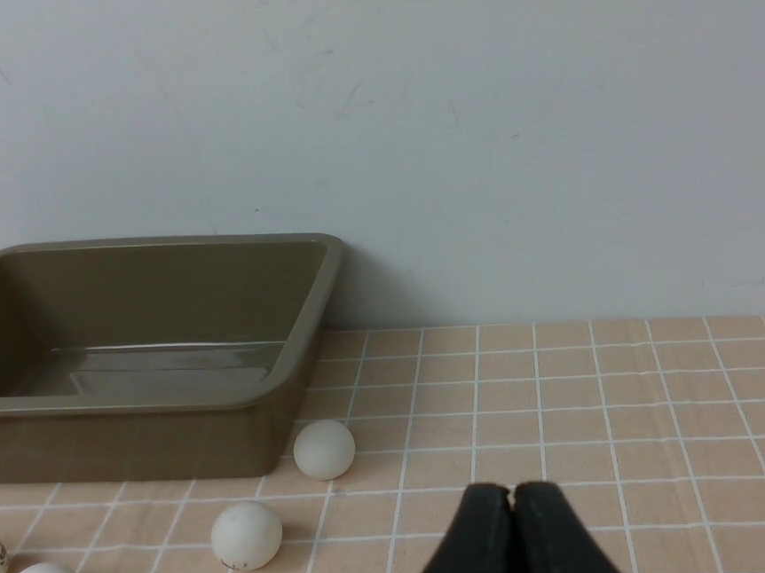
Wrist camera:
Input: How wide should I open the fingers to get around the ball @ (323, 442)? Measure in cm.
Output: 4.0 cm
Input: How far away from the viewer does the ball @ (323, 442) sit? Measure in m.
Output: 0.525 m
